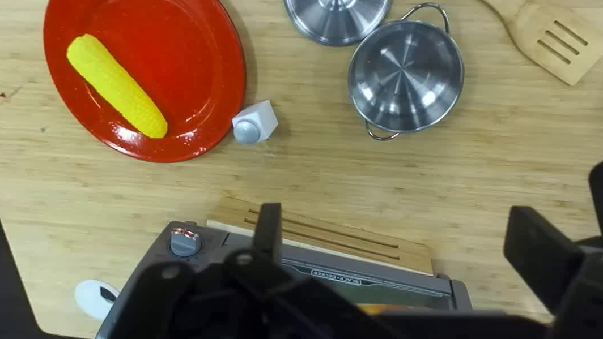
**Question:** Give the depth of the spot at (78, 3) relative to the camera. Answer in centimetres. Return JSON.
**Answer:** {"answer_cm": 50.2}

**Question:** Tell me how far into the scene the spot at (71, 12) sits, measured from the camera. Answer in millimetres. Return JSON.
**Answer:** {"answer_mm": 507}

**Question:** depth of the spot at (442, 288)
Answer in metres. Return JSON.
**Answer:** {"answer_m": 0.535}

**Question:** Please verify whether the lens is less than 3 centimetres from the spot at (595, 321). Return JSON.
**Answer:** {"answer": false}

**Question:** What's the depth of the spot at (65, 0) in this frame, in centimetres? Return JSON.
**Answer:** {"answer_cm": 49.9}

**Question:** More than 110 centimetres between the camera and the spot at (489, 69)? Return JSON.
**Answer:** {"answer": false}

